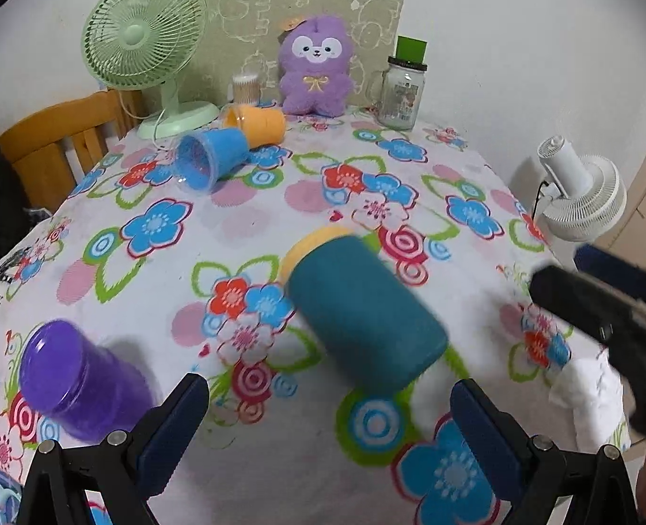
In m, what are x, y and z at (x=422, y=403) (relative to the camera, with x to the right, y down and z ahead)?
(0.068, 0.094, 0.172)

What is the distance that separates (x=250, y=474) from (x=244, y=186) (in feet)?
0.96

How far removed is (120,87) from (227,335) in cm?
47.3

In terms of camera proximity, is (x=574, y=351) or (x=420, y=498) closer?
(x=420, y=498)

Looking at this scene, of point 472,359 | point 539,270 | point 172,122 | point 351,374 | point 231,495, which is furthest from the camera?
point 172,122

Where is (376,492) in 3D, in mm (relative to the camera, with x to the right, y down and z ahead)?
(31, 134, 130)

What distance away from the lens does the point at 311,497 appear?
0.13 meters

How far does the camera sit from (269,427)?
0.511ft

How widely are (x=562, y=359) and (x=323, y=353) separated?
0.23 meters

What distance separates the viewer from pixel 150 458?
0.06 m

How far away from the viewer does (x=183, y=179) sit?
1.056 feet

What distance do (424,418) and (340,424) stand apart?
5.7cm

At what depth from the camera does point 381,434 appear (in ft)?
0.51

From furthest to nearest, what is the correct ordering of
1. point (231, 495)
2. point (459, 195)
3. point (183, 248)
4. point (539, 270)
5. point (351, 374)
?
point (459, 195) > point (183, 248) > point (351, 374) > point (231, 495) > point (539, 270)

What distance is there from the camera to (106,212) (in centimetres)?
29.2

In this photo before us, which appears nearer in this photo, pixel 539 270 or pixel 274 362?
pixel 539 270

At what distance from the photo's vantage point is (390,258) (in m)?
0.26

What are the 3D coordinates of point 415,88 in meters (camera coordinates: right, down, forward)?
(0.164, -0.321, 0.443)

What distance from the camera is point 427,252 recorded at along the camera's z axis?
0.892 feet

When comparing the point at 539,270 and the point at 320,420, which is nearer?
the point at 539,270

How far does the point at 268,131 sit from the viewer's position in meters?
0.37

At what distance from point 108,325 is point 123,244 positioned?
10.0 centimetres

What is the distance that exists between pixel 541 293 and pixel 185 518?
221mm
